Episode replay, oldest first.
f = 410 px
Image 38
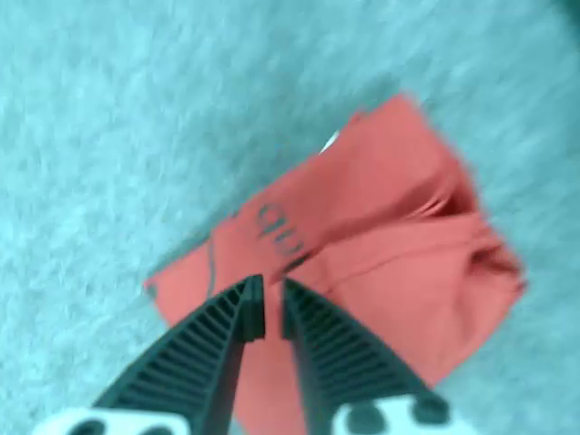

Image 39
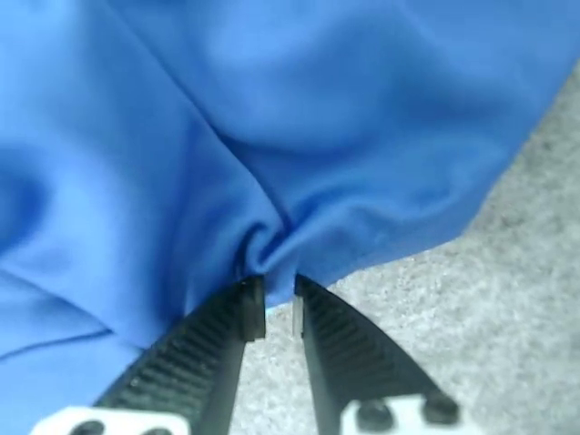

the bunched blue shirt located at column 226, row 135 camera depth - 99 mm.
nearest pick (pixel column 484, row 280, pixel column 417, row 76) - Pixel column 417, row 76.
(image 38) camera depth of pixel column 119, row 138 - 241 mm.
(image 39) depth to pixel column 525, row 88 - 100 mm.
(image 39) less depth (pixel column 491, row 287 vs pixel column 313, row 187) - Pixel column 313, row 187.
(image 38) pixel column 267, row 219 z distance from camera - 216 mm.
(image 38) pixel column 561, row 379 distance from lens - 210 mm.
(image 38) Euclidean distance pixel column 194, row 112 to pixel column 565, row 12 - 211 mm.
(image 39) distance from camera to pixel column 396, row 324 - 154 mm.
